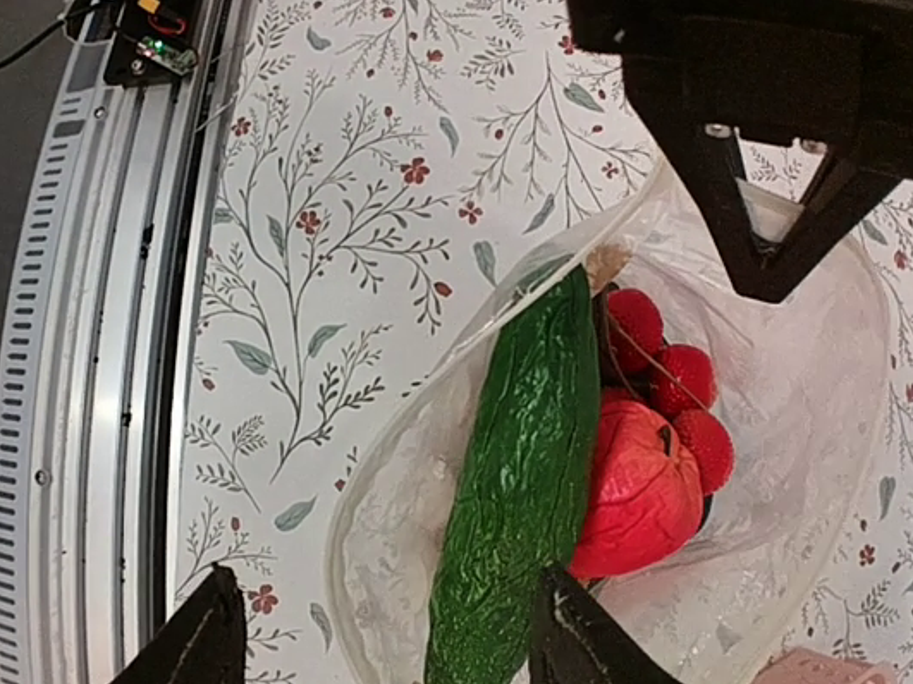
Q: How far would the fingers have to move in a straight line to touch the bag at 800,363? Tell me briefly.
A: My estimate: 368mm.
Q: Compute the distance between the fingertips and the larger red fruit at 647,492. Answer in a sentence.
A: It's 116mm.
Q: From the tips of the fingers, how far is it to the food at 521,497? Answer in a sentence.
A: That's about 80mm.
